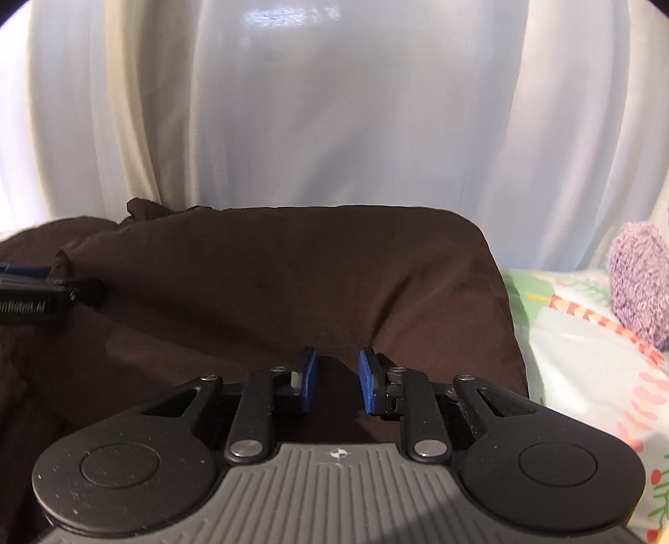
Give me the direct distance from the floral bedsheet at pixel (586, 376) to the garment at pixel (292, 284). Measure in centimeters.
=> 20.9 cm
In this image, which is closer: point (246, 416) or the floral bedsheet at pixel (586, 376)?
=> Point (246, 416)
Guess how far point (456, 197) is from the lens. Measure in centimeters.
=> 33.5 cm
